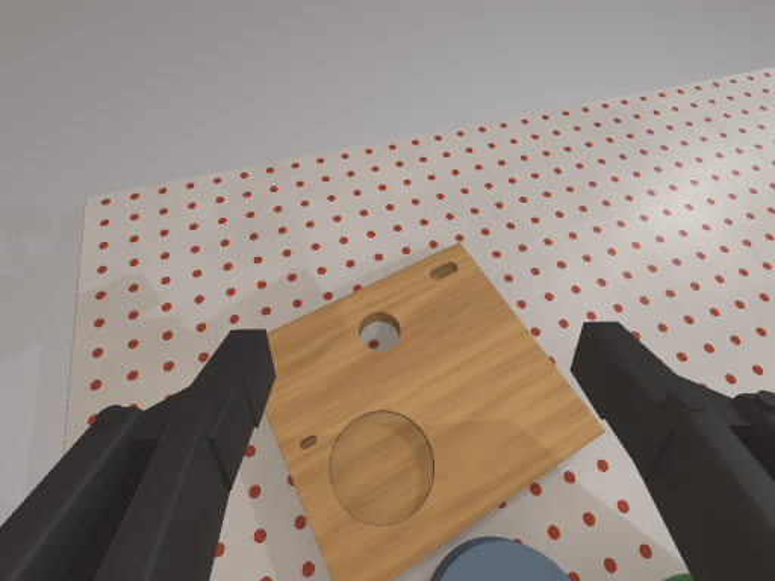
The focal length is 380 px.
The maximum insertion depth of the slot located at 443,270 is 0.007 metres.
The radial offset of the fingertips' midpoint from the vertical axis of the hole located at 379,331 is 0.048 metres.
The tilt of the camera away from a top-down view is 28 degrees.
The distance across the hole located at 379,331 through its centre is 0.024 metres.
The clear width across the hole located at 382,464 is 0.052 metres.
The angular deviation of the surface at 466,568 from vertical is 90 degrees.
